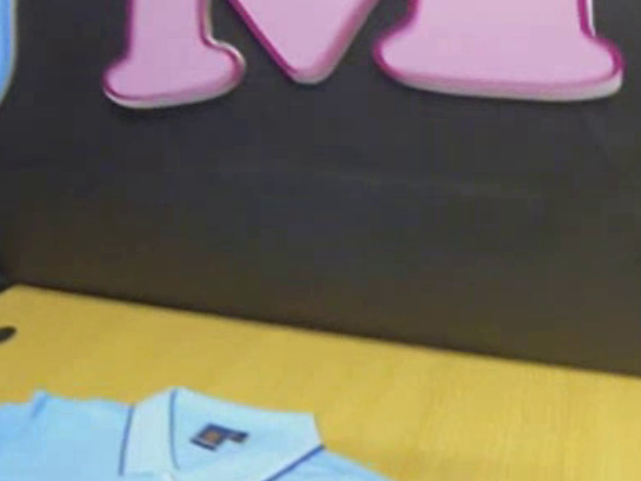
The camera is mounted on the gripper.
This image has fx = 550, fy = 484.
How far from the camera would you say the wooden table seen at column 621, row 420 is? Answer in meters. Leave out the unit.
0.428
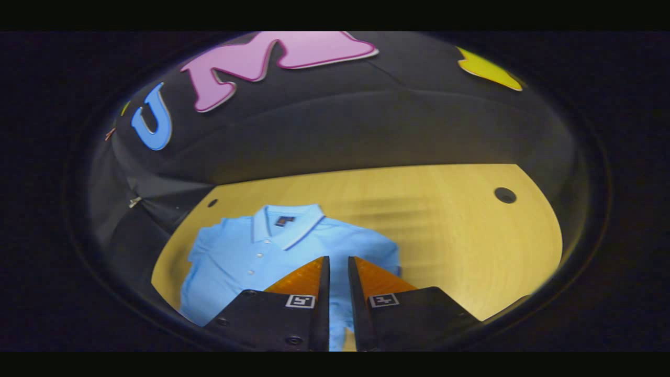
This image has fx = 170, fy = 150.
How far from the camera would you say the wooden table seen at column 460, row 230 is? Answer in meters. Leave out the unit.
0.232
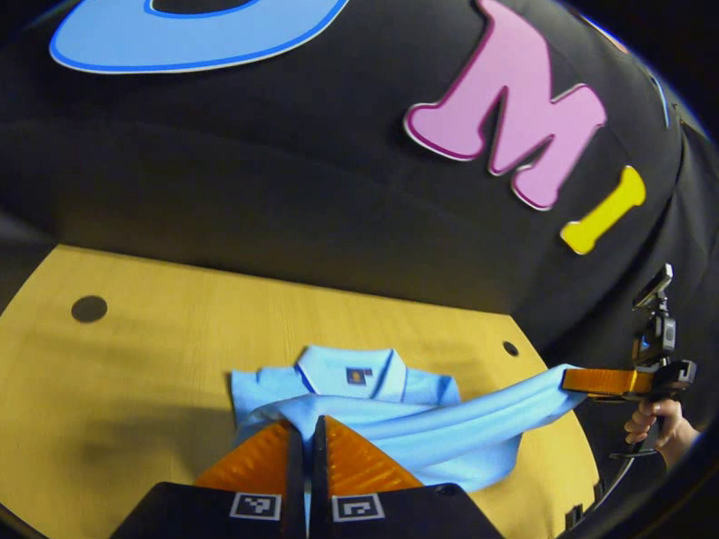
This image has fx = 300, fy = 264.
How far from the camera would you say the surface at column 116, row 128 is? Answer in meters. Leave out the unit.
0.191
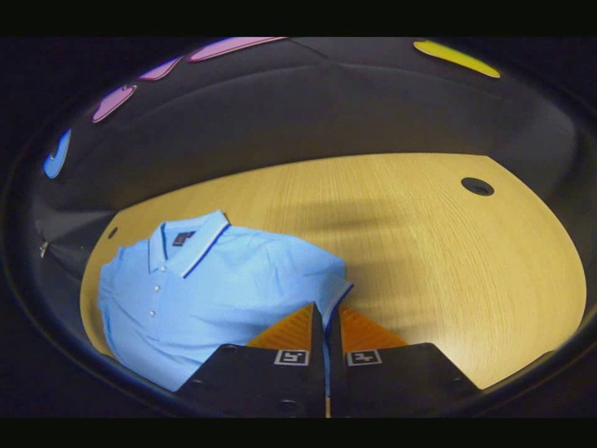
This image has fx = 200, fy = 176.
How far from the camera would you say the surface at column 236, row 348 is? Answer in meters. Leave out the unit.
0.072
